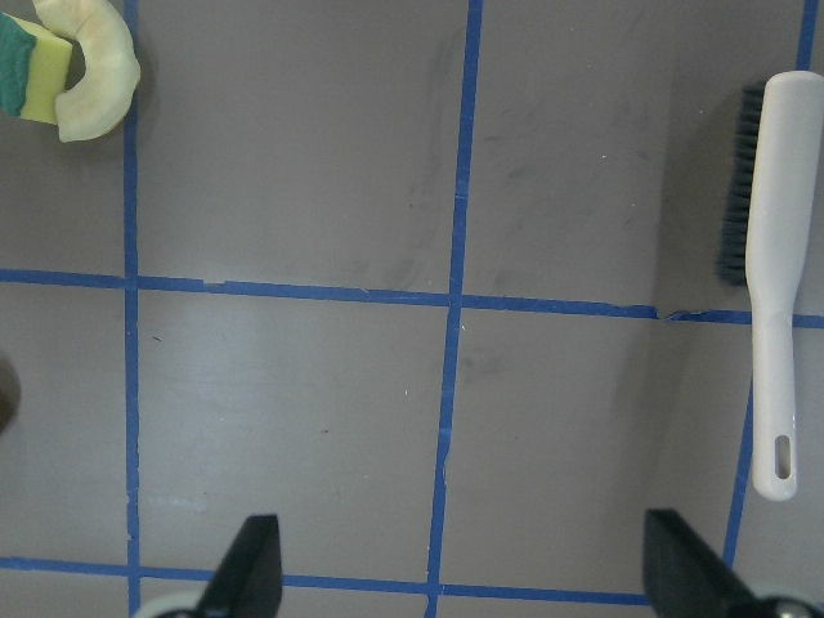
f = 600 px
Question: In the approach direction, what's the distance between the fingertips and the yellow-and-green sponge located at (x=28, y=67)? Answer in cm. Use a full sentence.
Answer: The approach depth from the fingertips to the yellow-and-green sponge located at (x=28, y=67) is about 24.6cm.

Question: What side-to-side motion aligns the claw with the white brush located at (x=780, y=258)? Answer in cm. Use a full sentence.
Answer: The lateral move that lines the hand up with the white brush located at (x=780, y=258) is 22.4cm right.

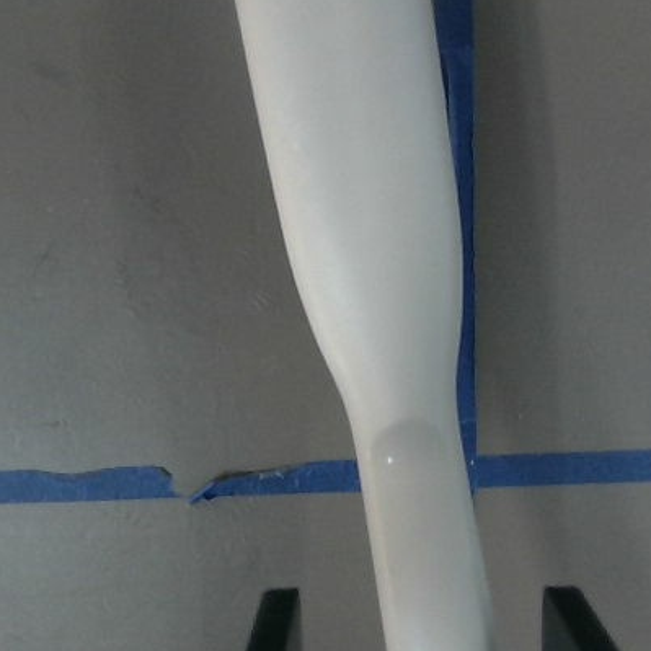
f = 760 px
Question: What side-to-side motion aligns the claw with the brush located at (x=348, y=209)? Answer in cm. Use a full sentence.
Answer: The lateral move that lines the hand up with the brush located at (x=348, y=209) is 1.5cm left.

